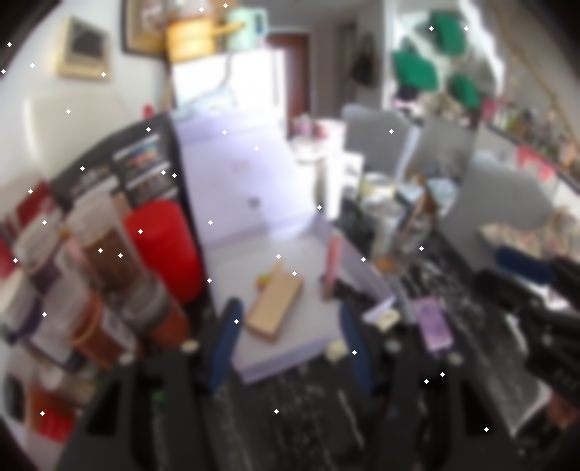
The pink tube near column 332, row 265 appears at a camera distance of 10.8 inches.
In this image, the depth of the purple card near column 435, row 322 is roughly 10.7 inches.
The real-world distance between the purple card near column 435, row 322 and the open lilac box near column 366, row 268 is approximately 5.7 inches.
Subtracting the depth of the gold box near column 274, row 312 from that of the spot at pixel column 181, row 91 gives 17.3 inches.
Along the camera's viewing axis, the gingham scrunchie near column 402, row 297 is 11.7 inches out.
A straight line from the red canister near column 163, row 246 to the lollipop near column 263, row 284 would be 6.1 inches long.
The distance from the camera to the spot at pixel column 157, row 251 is 9.8 inches.
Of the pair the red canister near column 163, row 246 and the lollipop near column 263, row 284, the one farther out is the lollipop.
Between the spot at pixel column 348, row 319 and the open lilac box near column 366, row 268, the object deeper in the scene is the open lilac box near column 366, row 268.
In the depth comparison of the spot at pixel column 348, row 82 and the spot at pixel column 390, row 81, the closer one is the spot at pixel column 390, row 81.
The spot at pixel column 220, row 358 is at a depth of 3.0 inches.
